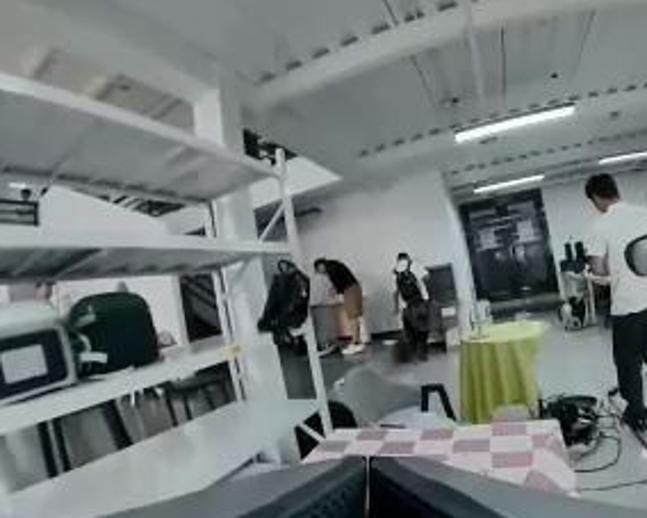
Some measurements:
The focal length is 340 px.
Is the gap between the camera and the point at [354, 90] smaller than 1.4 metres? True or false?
false
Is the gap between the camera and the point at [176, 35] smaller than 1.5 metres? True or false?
false
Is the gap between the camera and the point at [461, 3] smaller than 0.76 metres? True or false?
false
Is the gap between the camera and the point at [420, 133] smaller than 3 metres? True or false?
false
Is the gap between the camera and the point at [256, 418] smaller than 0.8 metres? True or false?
false
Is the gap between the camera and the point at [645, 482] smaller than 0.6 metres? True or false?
false
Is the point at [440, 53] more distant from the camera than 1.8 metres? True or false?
true
